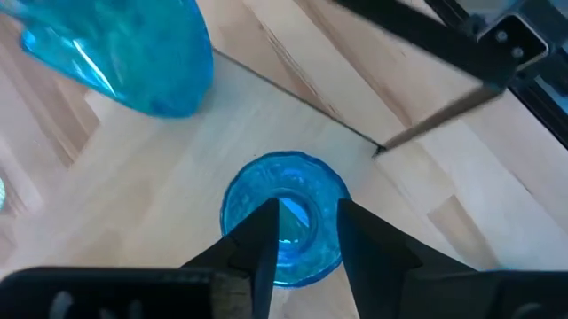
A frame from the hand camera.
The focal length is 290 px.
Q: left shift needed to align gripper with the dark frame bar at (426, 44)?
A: no
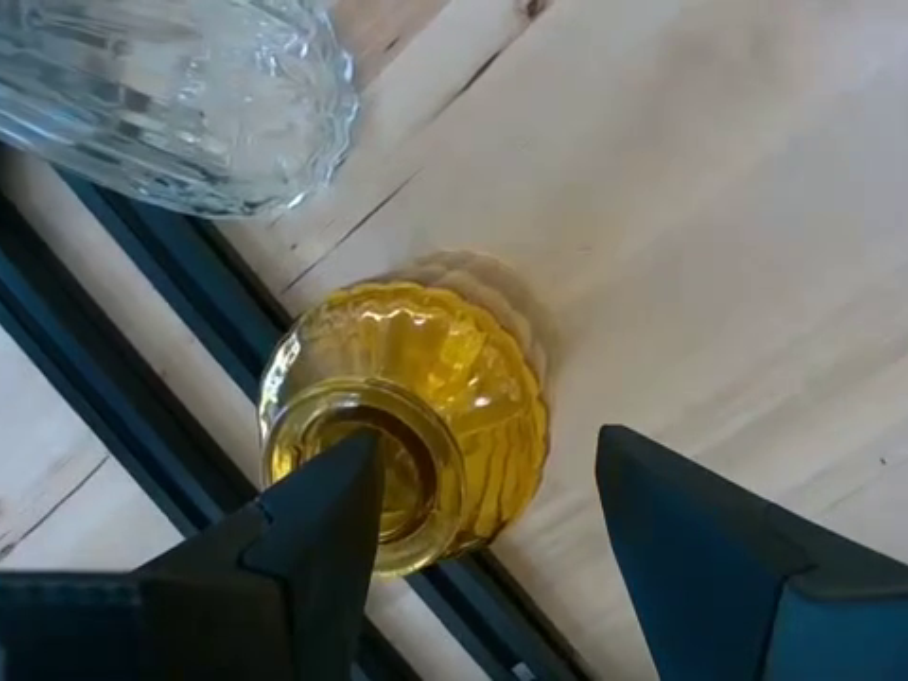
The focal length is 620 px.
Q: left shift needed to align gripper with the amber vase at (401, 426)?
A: yes
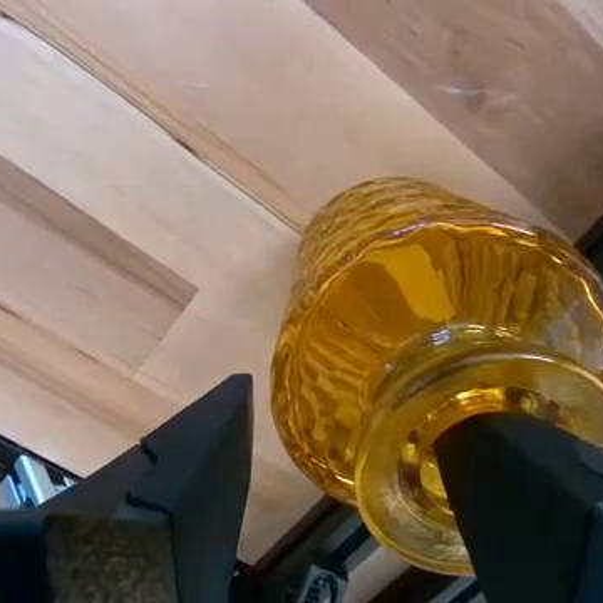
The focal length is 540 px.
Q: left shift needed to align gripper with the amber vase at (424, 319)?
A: no
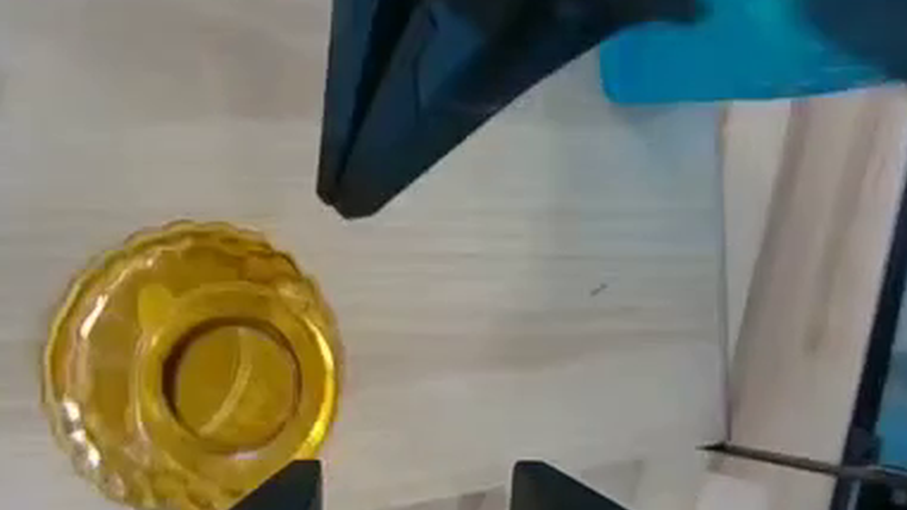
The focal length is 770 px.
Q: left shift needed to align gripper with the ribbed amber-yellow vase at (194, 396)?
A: yes
